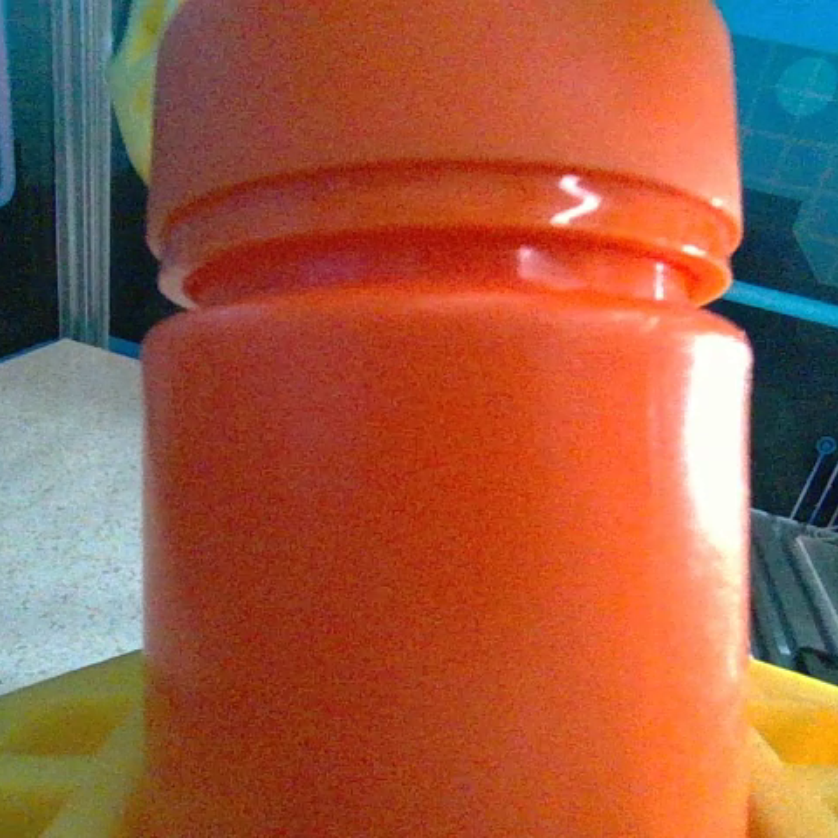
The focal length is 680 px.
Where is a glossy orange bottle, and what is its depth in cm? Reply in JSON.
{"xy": [449, 524], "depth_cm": 4.7}
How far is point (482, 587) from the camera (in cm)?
4.7
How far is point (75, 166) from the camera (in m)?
0.689
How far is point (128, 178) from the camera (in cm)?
70.6
